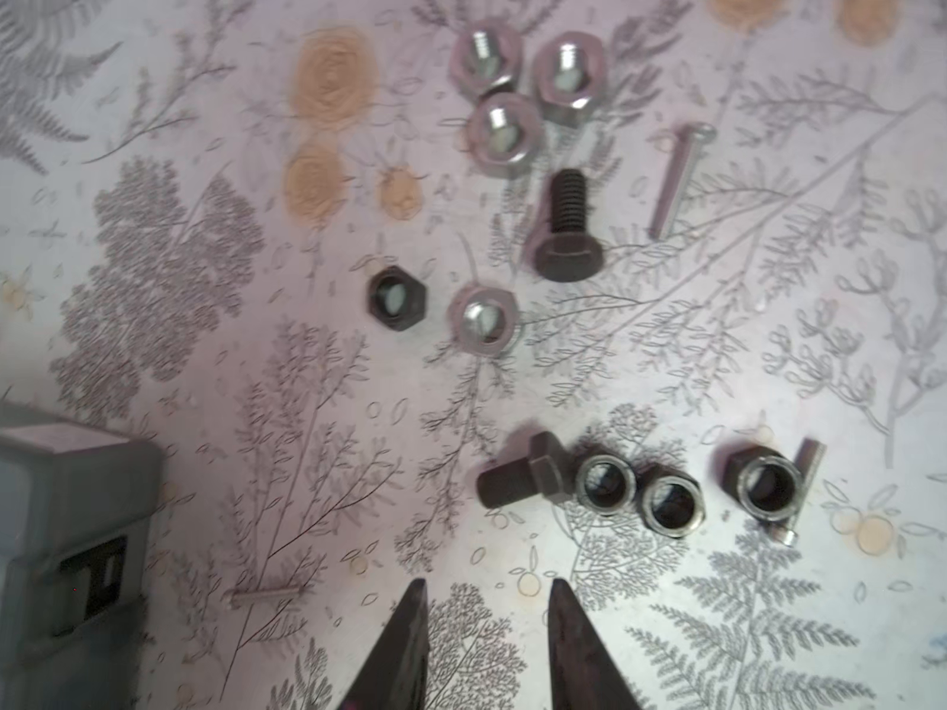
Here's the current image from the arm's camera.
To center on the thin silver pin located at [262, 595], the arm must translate left.
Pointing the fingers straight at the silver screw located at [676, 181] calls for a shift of 6 cm right and 8 cm up.
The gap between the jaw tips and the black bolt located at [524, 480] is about 5 cm.
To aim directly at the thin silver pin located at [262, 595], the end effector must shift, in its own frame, down.
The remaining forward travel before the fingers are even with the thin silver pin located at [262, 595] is 5 cm.
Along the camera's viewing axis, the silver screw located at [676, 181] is 14 cm out.
